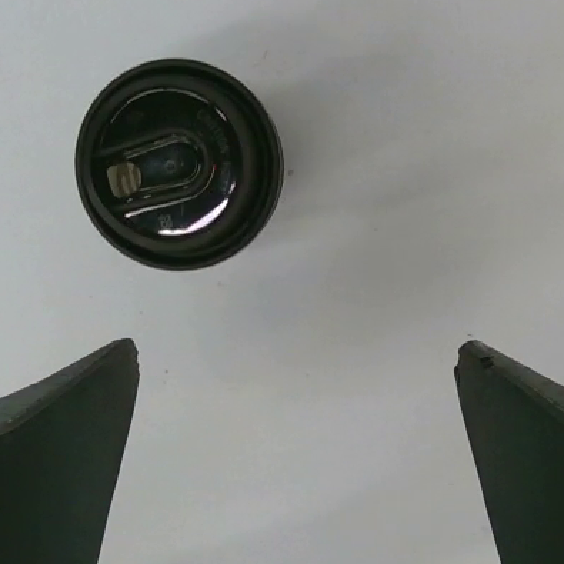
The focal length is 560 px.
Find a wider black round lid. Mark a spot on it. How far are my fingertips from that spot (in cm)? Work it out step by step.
Where the fingertips would meet: pixel (296, 351), depth ≈ 14.9 cm
Wider black round lid: pixel (177, 154), depth ≈ 22.8 cm
Forward = object depth − fingertip depth = 22.8 − 14.9 = 7.9 cm
Right of the fingertips ≈ -4.9 cm
Down from the fingertips ≈ -7.1 cm
Distance = √(forward² + right² + down²) = √(7.9² + (-4.9)² + (-7.1)²) = 11.7 cm
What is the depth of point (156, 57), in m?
0.32
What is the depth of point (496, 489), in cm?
12.2
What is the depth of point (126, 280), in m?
0.34
